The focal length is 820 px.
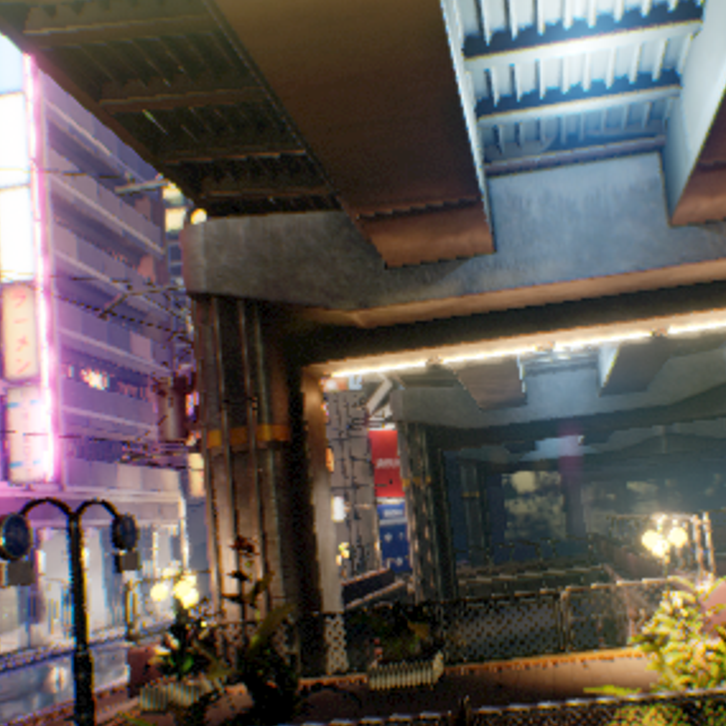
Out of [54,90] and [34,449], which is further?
[54,90]

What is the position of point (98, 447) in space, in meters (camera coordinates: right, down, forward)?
(-12.24, 4.17, 40.01)

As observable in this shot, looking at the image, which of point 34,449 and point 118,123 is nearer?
point 118,123

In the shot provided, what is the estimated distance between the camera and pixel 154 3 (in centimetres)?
1104

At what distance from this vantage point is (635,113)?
561 inches

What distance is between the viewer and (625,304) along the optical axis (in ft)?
53.6

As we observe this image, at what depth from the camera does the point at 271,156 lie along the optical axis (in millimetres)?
14459

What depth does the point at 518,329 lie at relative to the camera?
55.0ft

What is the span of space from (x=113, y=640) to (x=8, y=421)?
8.81m

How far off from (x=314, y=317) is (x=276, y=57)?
8389 mm

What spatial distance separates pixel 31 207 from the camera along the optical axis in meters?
30.7

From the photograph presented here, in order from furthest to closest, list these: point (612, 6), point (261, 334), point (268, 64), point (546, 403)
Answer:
1. point (546, 403)
2. point (261, 334)
3. point (612, 6)
4. point (268, 64)

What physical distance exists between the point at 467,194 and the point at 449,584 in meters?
27.7

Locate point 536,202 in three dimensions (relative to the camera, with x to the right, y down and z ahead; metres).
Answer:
(3.40, -3.02, 15.71)

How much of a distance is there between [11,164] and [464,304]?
21.4 meters

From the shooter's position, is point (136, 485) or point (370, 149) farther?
point (136, 485)

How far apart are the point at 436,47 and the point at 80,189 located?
3084 cm

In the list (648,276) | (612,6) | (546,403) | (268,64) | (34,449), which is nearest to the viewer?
(268,64)

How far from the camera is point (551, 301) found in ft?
54.4

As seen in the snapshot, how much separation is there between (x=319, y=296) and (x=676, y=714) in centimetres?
1199

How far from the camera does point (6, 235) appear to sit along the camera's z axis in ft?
101

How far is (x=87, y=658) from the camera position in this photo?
10.9 metres

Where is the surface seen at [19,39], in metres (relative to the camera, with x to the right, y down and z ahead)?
(-4.22, -3.99, 11.27)
